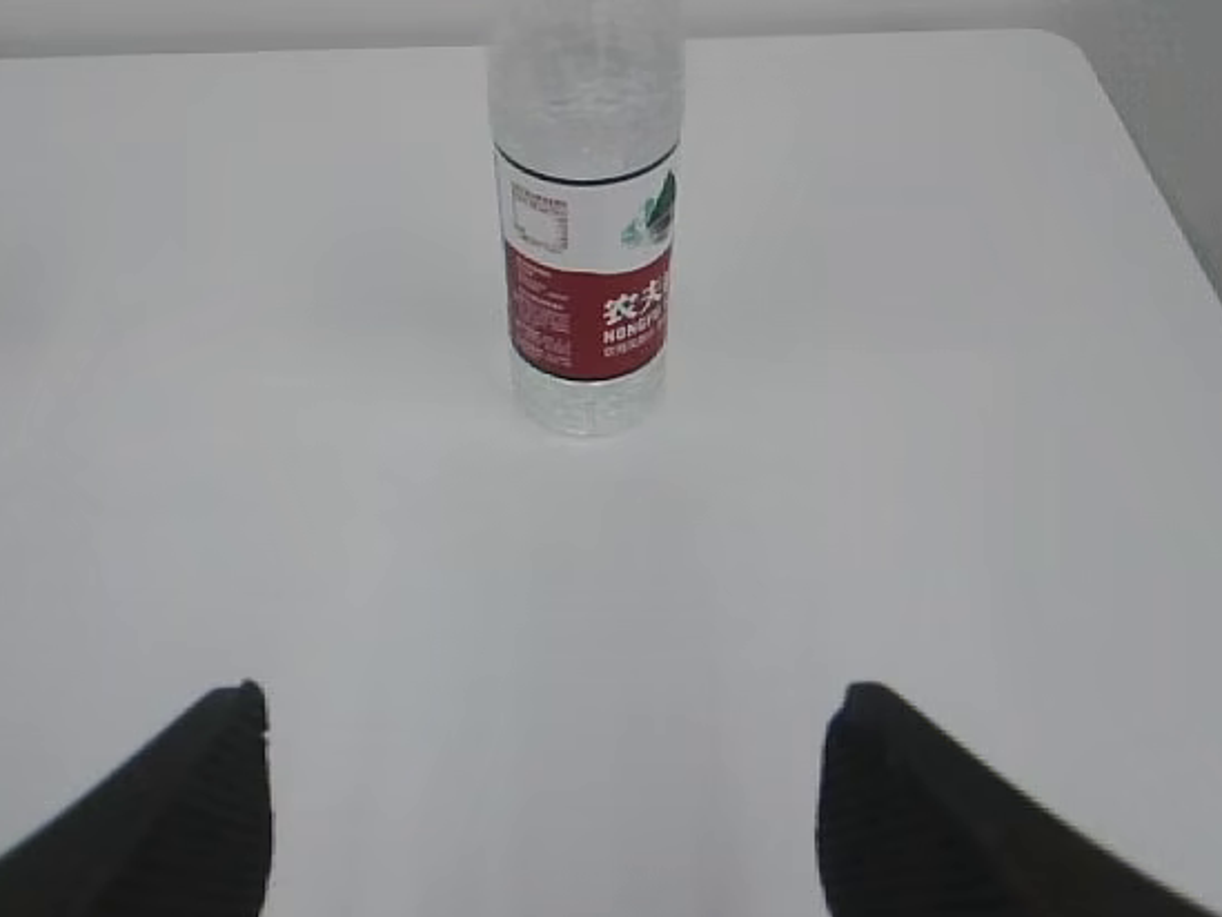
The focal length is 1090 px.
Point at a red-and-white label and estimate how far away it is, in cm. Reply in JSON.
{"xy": [584, 243], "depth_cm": 36.2}
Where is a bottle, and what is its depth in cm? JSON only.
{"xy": [584, 72], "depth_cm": 32.5}
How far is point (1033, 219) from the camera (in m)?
0.514
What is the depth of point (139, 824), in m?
0.087
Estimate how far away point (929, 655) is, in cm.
37.3
